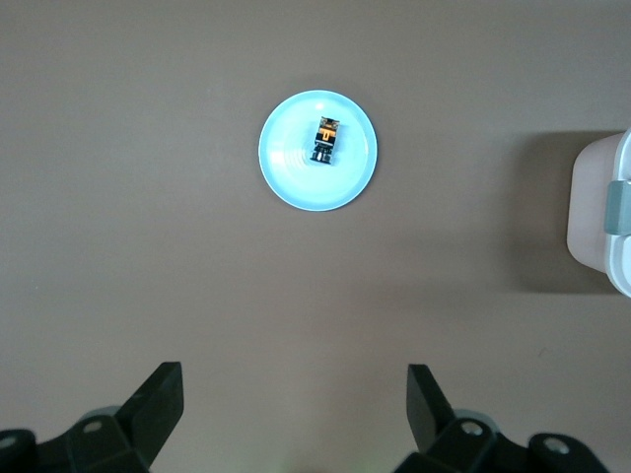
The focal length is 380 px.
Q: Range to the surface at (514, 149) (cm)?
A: About 59.6 centimeters.
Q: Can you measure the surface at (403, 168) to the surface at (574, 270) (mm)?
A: About 325 millimeters.
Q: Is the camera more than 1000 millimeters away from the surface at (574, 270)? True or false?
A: False.
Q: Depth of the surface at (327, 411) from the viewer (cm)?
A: About 67.0 centimeters.
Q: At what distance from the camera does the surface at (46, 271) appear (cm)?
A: About 66.3 centimeters.
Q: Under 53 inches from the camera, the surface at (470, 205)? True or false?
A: True.
